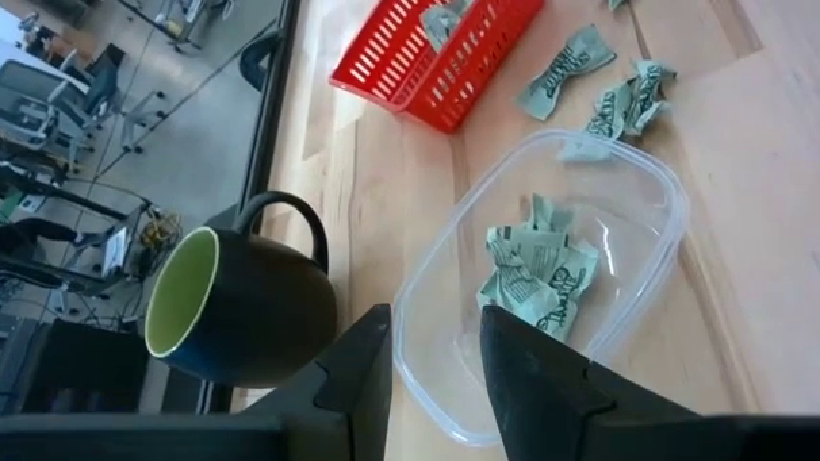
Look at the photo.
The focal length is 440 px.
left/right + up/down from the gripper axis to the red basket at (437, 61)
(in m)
0.014 m to the right, 0.072 m up.

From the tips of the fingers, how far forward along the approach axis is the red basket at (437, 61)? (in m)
0.203 m.

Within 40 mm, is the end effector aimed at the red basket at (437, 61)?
no

